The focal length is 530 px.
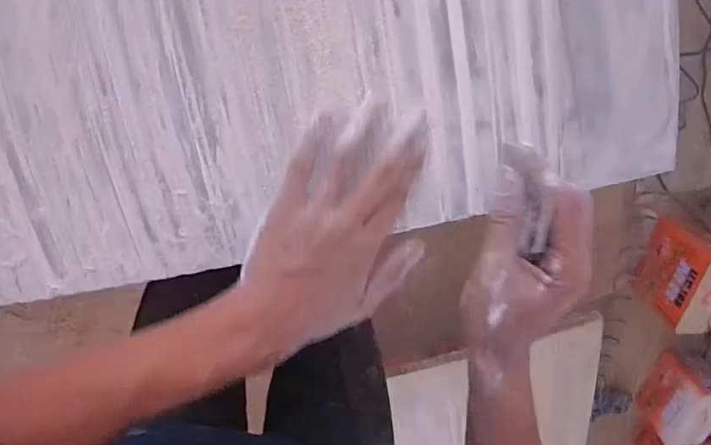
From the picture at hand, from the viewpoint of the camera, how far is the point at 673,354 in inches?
58.37

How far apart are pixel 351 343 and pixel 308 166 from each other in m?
0.34

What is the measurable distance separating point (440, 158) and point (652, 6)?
20.9cm

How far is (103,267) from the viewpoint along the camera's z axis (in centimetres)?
37.7

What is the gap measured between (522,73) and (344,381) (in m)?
0.39

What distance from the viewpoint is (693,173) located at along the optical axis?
1.26 meters

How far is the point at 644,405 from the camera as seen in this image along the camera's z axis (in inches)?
62.53

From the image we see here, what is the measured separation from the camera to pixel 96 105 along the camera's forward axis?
0.32 metres

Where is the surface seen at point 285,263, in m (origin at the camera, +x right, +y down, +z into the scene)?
(-0.044, 0.026, 0.329)

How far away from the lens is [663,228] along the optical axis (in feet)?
4.30

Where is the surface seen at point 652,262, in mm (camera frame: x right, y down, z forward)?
(855, 126, 1337)

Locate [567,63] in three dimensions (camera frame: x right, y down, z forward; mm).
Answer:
(155, -114, 347)

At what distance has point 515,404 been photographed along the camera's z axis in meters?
0.34

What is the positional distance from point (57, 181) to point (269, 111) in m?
0.17

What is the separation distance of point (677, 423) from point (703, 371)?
0.854ft

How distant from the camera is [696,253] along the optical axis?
3.883ft

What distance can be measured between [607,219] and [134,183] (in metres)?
1.25

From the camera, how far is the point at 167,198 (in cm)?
35.8
